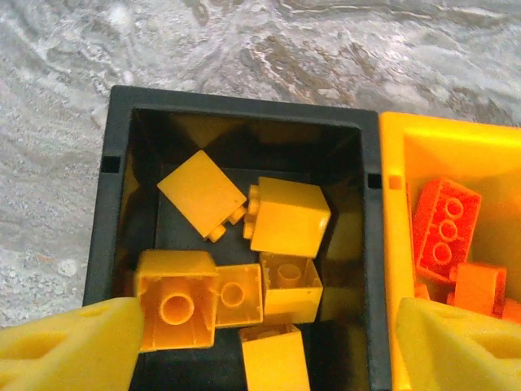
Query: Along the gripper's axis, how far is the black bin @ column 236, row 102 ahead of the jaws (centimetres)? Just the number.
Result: 7.5
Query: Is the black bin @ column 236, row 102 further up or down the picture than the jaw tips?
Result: up
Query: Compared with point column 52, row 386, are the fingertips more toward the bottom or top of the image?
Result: top
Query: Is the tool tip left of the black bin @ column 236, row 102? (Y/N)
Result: N
